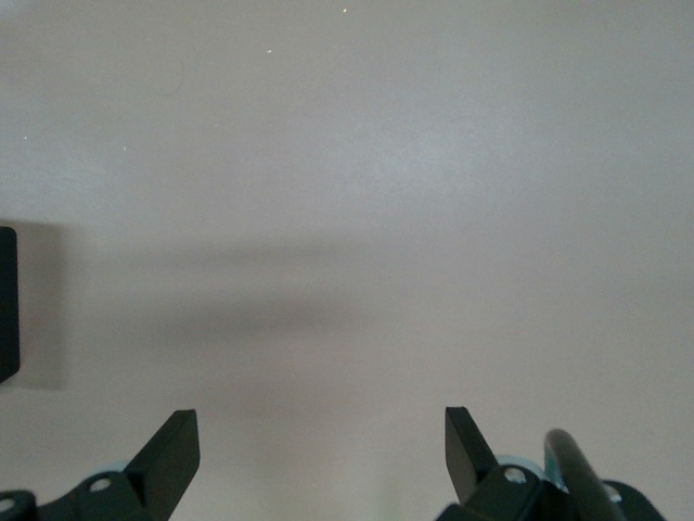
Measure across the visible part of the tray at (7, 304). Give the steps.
Physical size ≈ 22.6 cm
Opposite edges: (10, 227), (10, 377)
Size in the image = 377 - 227 = 150 px
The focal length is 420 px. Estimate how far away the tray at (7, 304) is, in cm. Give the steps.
Distance from the camera = focal length * physical size / size in the image = 420 * 22.6 / 150 = 63.3 cm
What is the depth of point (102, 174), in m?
0.59
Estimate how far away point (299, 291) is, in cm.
61.4
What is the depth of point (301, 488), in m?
0.66
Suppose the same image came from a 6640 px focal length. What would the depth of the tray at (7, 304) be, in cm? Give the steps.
Distance from the camera = focal length * physical size / size in the image = 6640 * 22.6 / 150 = 1000.4 cm
